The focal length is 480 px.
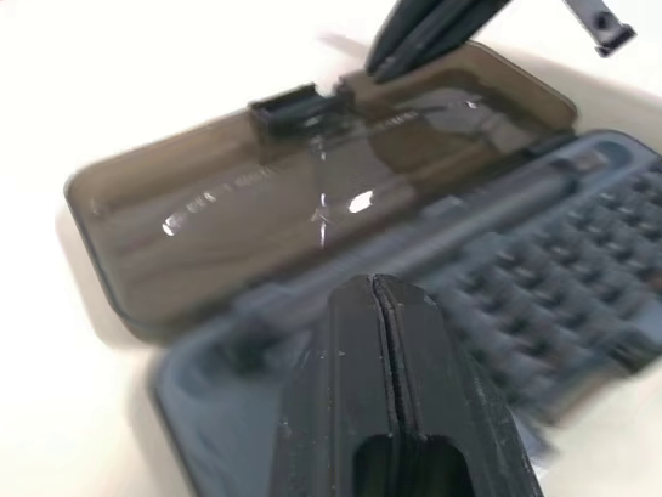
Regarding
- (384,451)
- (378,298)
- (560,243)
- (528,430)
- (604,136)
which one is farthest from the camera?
(604,136)

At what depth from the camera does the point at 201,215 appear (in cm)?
17.9

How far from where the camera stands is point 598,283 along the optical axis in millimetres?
151

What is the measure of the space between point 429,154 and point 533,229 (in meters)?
0.057

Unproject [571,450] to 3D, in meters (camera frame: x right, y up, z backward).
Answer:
(0.063, -0.053, -0.125)

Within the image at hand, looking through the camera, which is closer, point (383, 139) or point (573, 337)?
point (573, 337)

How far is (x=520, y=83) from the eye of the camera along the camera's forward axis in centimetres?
23.4

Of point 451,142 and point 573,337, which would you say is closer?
point 573,337

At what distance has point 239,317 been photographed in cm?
13.4

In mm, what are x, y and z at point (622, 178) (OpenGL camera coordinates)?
(111, 27, -184)

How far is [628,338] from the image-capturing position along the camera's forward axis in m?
0.139

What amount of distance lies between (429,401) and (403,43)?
0.195m

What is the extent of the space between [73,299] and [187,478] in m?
0.076

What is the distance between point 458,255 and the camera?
0.156 meters

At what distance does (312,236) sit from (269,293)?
0.132 feet

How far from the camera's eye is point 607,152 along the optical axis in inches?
7.55

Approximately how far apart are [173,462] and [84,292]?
0.067m

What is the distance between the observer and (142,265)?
0.534ft

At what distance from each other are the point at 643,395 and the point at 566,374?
27mm

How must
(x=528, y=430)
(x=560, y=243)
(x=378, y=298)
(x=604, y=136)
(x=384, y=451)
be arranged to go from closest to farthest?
(x=384, y=451) → (x=378, y=298) → (x=528, y=430) → (x=560, y=243) → (x=604, y=136)

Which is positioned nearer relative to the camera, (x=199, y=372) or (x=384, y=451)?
(x=384, y=451)

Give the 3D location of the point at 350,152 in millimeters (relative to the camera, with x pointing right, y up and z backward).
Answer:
(8, 40, -202)

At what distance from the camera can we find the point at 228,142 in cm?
20.5
